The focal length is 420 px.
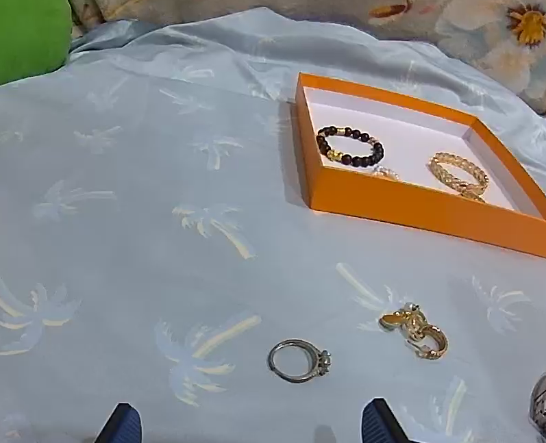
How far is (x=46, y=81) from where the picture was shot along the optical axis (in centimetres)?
36.7

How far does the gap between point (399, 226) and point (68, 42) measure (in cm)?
46.4

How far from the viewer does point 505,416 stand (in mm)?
156

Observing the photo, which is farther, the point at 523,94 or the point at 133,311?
the point at 523,94

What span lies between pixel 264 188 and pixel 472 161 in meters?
0.245

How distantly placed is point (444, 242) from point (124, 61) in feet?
1.198

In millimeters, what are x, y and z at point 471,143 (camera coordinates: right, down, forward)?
(221, -95, 431)

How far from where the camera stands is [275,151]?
1.056 ft

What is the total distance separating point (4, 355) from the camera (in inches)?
5.37

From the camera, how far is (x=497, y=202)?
0.336 m

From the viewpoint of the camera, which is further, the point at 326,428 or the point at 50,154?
the point at 50,154

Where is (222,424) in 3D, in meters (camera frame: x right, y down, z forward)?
(-0.017, 0.071, 0.134)

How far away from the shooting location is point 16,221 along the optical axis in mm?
204

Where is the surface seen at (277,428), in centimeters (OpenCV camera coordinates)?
(0.2, 7.3, 13.7)

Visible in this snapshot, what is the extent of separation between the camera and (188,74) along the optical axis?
42.6 cm

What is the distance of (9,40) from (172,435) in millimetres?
465

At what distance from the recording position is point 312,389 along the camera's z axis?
0.154 metres

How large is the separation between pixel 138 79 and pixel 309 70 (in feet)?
0.650

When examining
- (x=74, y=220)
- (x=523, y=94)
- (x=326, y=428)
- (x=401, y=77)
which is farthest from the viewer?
(x=523, y=94)

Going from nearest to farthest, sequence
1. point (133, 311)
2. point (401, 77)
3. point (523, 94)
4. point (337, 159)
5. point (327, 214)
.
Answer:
point (133, 311) → point (327, 214) → point (337, 159) → point (401, 77) → point (523, 94)

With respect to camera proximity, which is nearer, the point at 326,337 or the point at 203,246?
the point at 326,337

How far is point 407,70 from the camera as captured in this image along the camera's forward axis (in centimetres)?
46.2

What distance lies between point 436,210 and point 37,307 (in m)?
0.235
